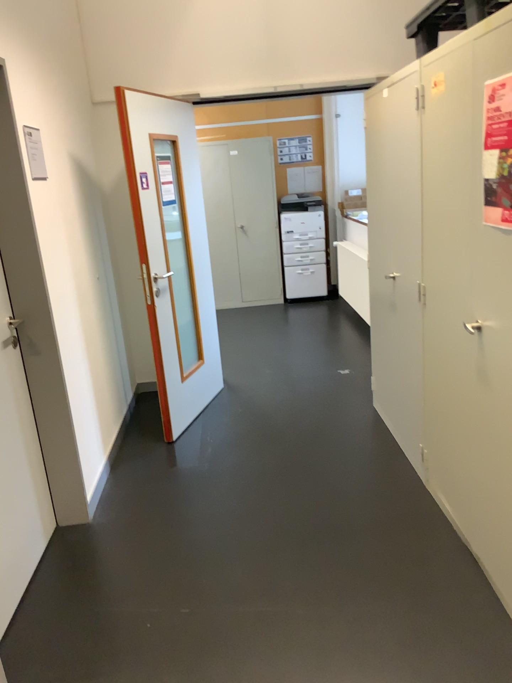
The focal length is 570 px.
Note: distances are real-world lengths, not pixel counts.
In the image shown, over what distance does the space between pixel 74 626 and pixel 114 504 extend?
0.79 meters

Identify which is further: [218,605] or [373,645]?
[218,605]

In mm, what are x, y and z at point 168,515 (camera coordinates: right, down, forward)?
(-410, 853, 2666)

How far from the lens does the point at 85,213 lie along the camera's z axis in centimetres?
337

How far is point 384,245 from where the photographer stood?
301 cm

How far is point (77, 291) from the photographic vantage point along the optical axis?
2982mm

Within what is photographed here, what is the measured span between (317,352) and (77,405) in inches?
102

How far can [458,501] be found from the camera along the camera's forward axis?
2250 mm

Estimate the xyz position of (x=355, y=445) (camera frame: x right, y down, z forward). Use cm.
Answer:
(56, 63, 318)

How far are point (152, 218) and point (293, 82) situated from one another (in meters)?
1.49

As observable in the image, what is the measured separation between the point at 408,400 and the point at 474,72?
157 cm

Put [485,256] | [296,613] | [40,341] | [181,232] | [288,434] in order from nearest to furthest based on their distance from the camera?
1. [485,256]
2. [296,613]
3. [40,341]
4. [288,434]
5. [181,232]

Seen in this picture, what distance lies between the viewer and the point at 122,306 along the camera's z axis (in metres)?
3.88

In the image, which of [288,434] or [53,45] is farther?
[288,434]

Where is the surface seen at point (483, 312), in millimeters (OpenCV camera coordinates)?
(748, -72, 1855)

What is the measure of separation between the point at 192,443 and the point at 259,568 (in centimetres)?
122

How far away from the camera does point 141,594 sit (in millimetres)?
2166

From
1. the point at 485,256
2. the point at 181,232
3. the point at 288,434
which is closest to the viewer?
the point at 485,256

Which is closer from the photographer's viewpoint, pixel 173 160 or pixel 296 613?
pixel 296 613

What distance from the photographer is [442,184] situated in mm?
2096

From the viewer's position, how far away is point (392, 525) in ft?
8.01

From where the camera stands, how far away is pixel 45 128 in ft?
8.40

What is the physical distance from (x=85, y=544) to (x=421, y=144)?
2.22 meters
